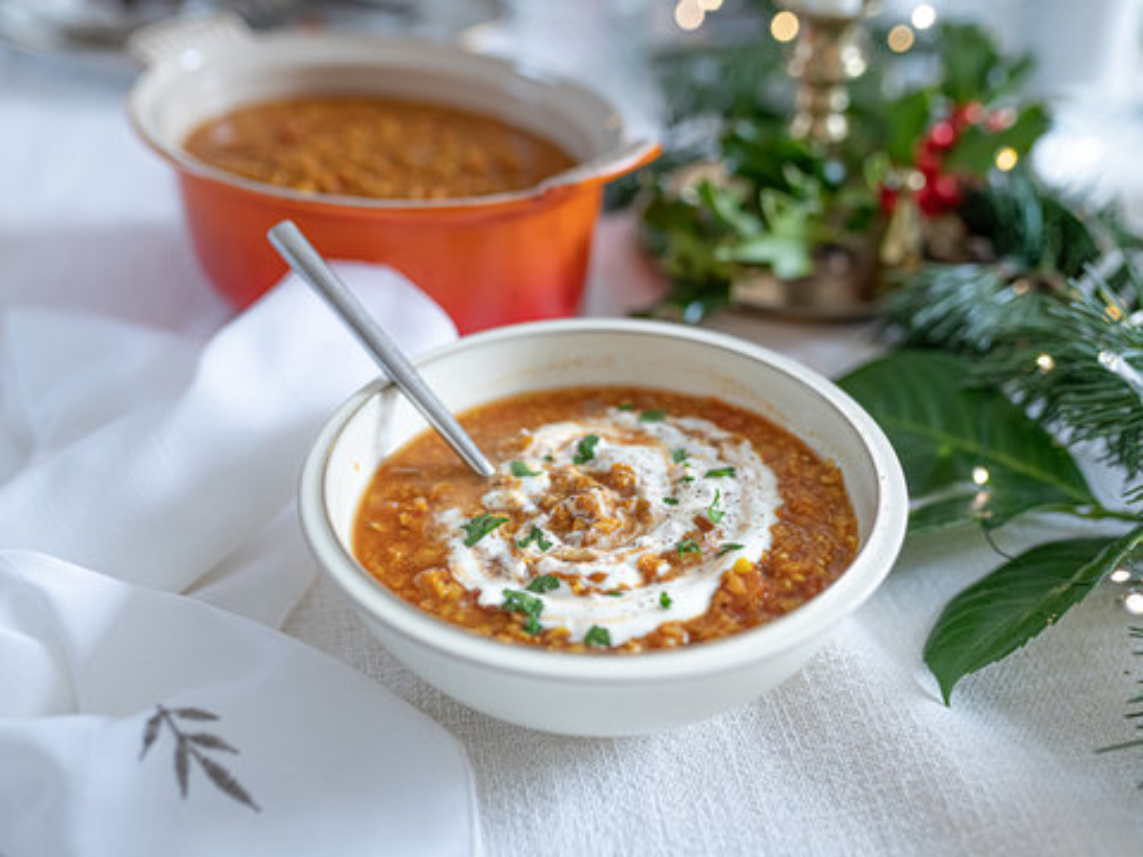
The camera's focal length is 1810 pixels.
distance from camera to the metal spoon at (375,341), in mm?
547 millimeters

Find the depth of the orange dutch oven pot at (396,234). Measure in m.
0.639 meters

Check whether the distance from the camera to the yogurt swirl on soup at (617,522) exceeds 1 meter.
no

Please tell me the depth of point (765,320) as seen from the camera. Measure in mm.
720 millimeters

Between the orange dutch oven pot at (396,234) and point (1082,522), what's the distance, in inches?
10.0 inches

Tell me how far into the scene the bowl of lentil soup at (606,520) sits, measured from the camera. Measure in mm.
520 millimeters

